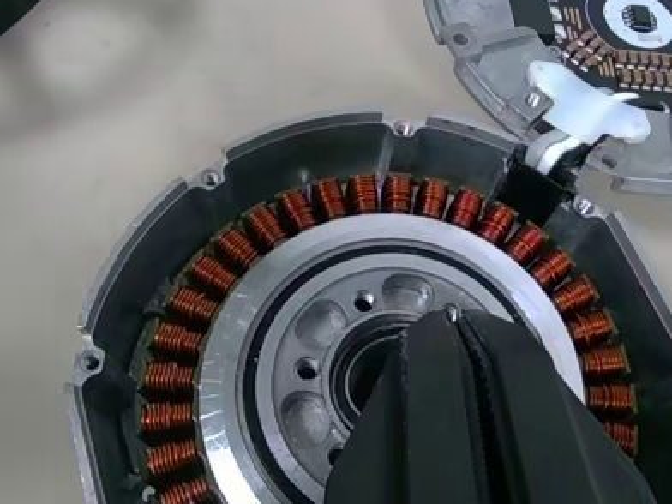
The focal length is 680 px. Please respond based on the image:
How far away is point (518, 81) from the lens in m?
0.120

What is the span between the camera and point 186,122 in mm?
145

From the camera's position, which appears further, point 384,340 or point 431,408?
point 384,340

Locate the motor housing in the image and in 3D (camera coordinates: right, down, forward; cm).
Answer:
(204, 342), at (-2.0, 1.4, 10.4)

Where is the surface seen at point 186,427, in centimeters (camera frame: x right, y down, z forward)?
(-2.1, 2.5, 9.9)

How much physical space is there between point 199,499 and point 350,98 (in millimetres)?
91

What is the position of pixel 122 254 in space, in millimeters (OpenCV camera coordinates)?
(-31, 0, 102)

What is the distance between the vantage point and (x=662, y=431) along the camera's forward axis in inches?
3.94

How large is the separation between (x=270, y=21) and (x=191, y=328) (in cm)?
8.4

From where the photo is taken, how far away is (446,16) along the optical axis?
0.124 m

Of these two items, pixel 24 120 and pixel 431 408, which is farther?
pixel 24 120

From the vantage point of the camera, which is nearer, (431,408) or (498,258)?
(431,408)

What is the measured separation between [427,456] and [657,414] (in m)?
0.057

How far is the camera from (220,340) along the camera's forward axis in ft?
0.337

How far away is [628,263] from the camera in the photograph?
0.108m

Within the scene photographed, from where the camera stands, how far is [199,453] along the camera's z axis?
3.82 inches

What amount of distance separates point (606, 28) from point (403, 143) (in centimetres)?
5.2

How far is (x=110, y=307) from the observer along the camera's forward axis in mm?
101

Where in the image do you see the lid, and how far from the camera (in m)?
[642, 18], 0.134 m
